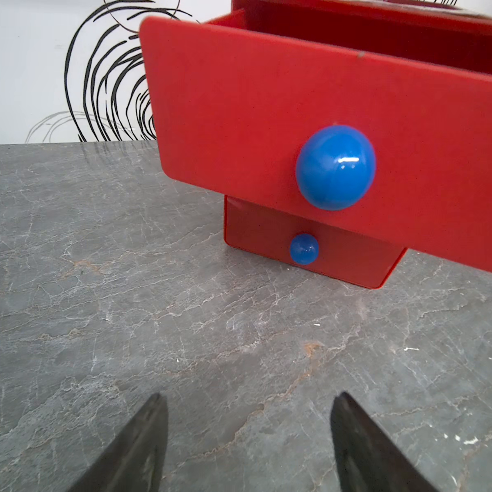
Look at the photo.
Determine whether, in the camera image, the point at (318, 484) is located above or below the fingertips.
In the camera image, the point at (318, 484) is below the fingertips.
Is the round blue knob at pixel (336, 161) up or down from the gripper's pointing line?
It's up in the gripper's frame.
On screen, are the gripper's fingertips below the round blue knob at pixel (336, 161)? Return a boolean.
True.
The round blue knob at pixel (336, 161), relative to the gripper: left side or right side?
Going by the photo, right.
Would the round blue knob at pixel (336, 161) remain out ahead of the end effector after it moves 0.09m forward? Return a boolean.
False
